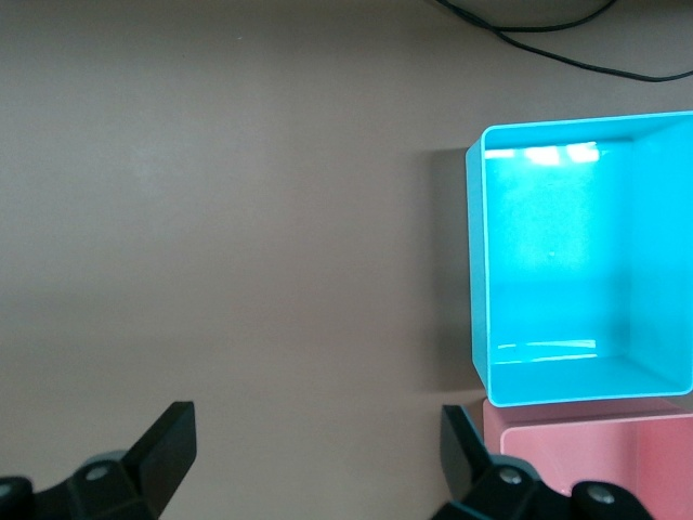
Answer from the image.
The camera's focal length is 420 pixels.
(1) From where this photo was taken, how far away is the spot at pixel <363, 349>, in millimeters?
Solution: around 580 millimeters
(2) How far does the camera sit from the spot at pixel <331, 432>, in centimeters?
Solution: around 59.8 centimeters
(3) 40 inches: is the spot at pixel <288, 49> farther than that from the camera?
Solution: no
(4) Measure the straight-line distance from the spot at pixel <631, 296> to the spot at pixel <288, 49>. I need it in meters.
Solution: around 0.560 meters
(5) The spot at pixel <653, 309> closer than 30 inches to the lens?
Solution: yes
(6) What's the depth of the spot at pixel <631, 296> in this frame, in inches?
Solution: around 22.3 inches
